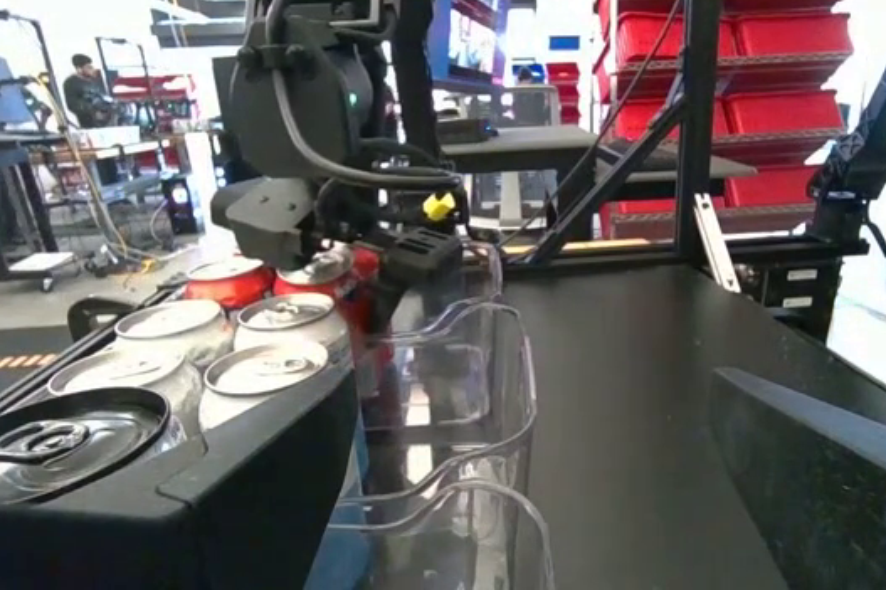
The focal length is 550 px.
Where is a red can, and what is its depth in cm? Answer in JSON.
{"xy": [231, 281], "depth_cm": 39.6}
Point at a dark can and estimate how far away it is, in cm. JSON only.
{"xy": [63, 441], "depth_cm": 14.4}
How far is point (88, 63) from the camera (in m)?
3.752
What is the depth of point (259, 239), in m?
0.326
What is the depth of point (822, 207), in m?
0.803
